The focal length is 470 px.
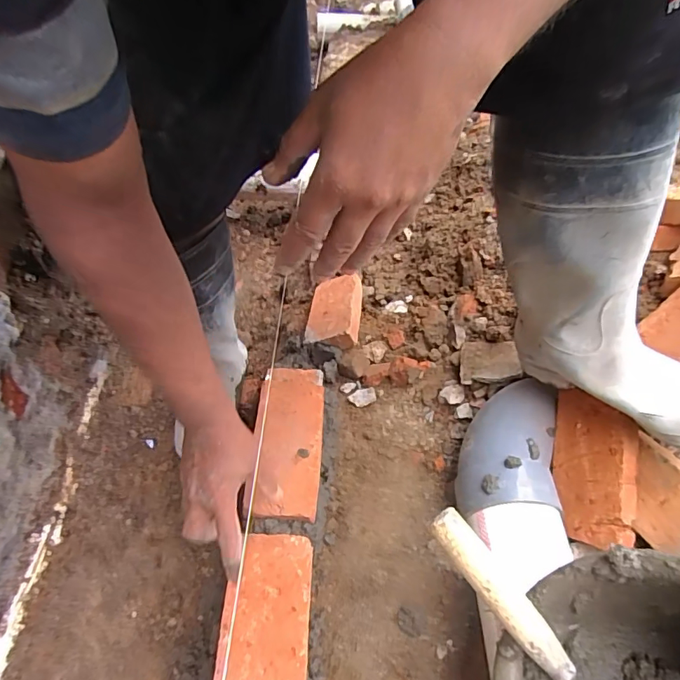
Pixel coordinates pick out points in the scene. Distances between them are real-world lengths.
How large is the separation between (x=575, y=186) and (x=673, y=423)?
27.8 centimetres

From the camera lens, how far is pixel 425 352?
84.0cm

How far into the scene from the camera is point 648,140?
0.38 metres

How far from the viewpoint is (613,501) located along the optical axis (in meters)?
0.56

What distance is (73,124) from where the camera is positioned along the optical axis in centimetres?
26.2

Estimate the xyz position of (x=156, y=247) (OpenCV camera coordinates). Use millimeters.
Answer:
(-153, -77, 392)

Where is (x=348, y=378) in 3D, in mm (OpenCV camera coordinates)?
(14, 67, 821)

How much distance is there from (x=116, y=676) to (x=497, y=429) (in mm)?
619

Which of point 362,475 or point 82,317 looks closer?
point 362,475

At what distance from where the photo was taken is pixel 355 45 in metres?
1.88

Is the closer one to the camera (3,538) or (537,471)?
(537,471)

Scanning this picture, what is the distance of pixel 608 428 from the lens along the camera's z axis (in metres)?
0.58

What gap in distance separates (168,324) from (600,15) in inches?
15.87

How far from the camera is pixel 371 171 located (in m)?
0.27

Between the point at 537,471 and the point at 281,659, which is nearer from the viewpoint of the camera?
the point at 281,659

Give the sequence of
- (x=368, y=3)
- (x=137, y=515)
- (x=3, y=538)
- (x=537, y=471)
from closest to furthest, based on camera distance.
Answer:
(x=537, y=471) → (x=3, y=538) → (x=137, y=515) → (x=368, y=3)

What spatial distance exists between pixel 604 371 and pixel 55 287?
3.379 feet

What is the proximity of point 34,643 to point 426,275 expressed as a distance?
0.85 metres

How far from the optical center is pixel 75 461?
823 mm

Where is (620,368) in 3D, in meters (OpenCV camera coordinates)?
(0.314, 0.032, 0.526)

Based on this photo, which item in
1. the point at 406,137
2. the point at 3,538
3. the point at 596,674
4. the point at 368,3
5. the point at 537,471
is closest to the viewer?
the point at 406,137

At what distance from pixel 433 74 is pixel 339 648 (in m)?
0.61

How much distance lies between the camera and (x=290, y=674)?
474mm
